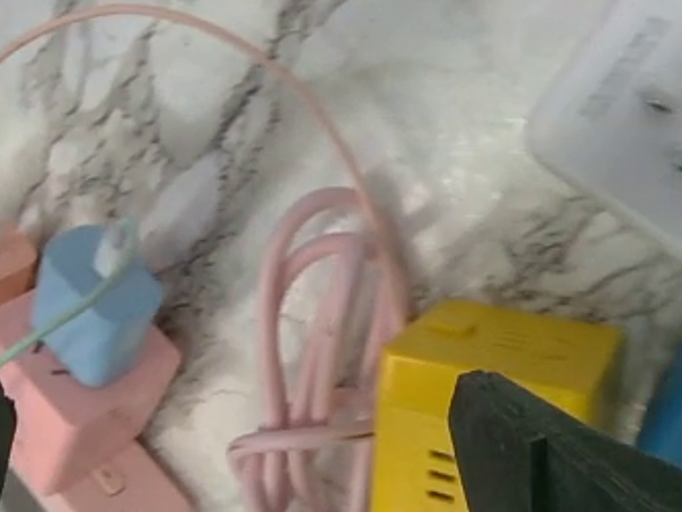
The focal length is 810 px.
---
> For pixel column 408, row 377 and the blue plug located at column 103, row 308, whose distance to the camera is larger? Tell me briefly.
My answer is the blue plug located at column 103, row 308.
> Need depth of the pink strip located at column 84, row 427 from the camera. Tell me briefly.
Its depth is about 11.2 in.
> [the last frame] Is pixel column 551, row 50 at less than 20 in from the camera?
Yes.
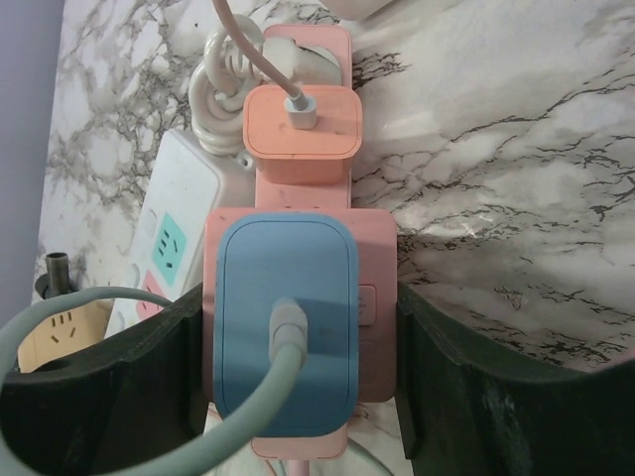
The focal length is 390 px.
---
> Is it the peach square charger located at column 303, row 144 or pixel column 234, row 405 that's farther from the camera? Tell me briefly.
My answer is the peach square charger located at column 303, row 144.
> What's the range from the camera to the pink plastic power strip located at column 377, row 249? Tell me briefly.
Close to 4.8 in.
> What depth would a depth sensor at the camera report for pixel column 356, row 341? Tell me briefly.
3.8 in from the camera.
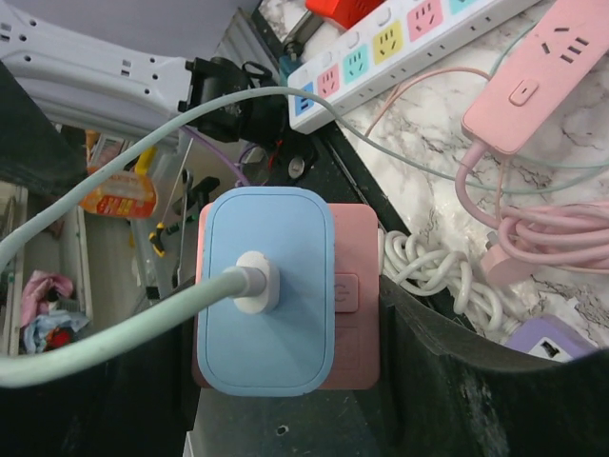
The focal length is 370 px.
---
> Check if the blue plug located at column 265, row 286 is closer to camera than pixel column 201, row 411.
Yes.
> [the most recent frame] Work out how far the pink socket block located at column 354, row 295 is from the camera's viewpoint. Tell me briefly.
The pink socket block located at column 354, row 295 sits about 4.5 in away.
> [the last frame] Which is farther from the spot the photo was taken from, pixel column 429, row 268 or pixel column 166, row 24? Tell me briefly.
It would be pixel column 166, row 24.
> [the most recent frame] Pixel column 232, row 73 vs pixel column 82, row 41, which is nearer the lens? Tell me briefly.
Going with pixel column 82, row 41.
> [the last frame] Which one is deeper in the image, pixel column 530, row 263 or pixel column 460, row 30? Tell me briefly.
My answer is pixel column 460, row 30.
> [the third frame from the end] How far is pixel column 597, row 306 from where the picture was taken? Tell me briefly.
Roughly 10.3 in from the viewpoint.
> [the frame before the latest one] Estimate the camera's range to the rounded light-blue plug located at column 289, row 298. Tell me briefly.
The depth is 3.8 in.
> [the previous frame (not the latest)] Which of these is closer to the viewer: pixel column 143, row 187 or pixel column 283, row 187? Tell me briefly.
Pixel column 283, row 187 is nearer.
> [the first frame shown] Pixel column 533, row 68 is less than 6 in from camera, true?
No.
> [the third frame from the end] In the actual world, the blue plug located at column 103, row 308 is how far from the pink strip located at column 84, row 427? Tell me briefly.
Straight line: 1.9 in.
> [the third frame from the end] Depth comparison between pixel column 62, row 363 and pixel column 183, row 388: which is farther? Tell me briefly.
Pixel column 183, row 388.
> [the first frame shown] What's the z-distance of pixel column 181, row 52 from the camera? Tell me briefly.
Estimated at 12.1 in.
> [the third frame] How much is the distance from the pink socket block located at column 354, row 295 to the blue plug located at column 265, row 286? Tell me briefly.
About 1.5 in.
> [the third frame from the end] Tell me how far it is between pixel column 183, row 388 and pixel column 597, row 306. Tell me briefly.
It comes to 6.9 in.
